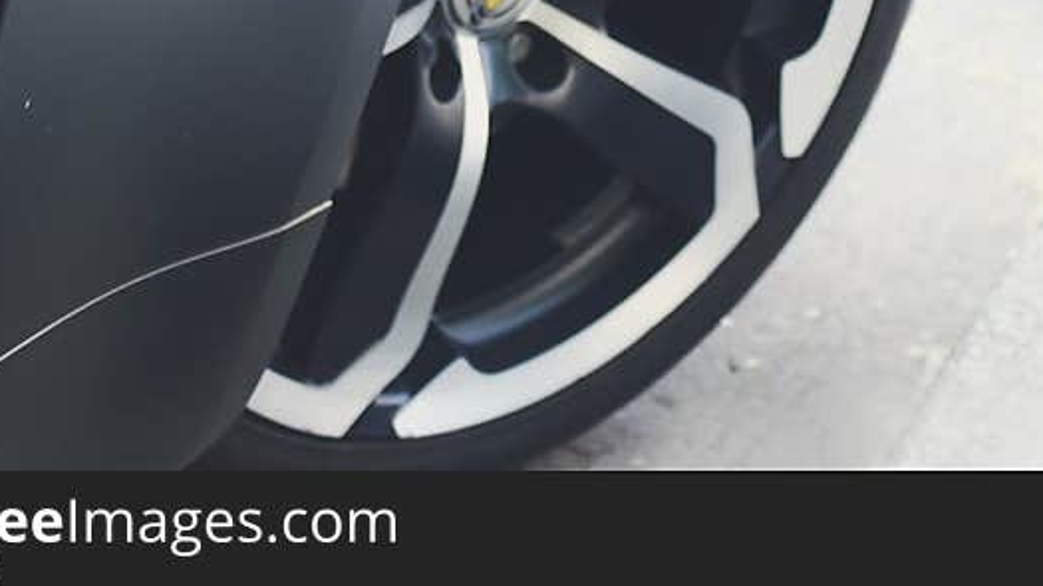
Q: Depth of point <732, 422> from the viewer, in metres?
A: Approx. 2.04 m.
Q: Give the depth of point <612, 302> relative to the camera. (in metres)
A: Approx. 1.88 m.
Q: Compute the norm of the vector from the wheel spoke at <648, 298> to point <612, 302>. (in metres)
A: Approx. 0.02 m.
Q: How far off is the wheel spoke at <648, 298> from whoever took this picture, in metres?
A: Approx. 1.89 m.
